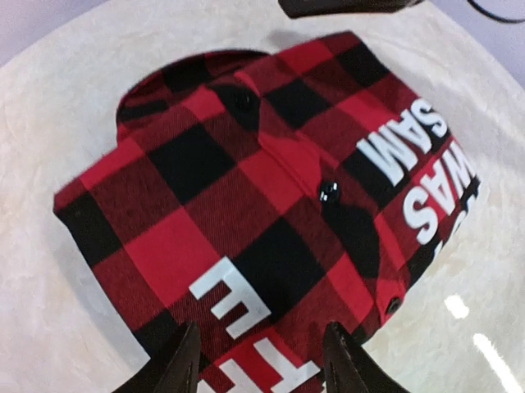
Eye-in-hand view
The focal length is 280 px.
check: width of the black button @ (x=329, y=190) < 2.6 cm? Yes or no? yes
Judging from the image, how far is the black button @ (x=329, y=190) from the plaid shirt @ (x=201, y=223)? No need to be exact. I'd say 7 cm.
